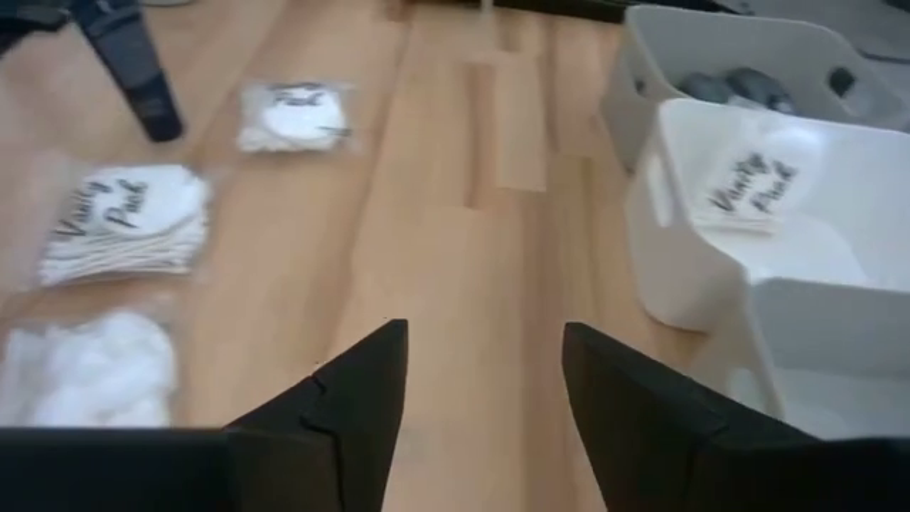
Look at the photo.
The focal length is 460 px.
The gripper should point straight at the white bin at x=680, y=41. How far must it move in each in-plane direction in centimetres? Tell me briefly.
18.8 cm to the right and 9.3 cm up.
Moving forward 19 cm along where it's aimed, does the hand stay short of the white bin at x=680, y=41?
yep
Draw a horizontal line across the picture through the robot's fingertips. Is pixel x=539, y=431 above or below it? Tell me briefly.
Pixel x=539, y=431 appears below the robot's fingertips in the picture.
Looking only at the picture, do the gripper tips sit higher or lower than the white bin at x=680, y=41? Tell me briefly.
In the picture, the gripper tips appear lower than the white bin at x=680, y=41.
